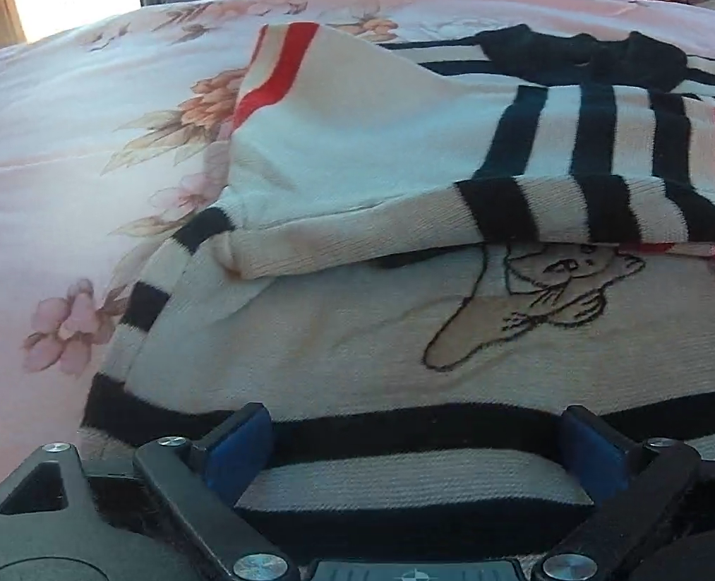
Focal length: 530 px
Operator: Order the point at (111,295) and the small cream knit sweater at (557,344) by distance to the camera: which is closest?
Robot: The small cream knit sweater at (557,344) is closest.
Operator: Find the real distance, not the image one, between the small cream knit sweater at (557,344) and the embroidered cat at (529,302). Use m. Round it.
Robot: Estimated: 0.02 metres.
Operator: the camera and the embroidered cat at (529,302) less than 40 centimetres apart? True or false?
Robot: True
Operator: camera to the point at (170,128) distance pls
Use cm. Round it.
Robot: About 30 centimetres from the camera.
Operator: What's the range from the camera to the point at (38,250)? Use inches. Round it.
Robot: The depth is 9 inches.
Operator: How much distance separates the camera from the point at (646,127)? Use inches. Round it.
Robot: I'd estimate 8 inches.
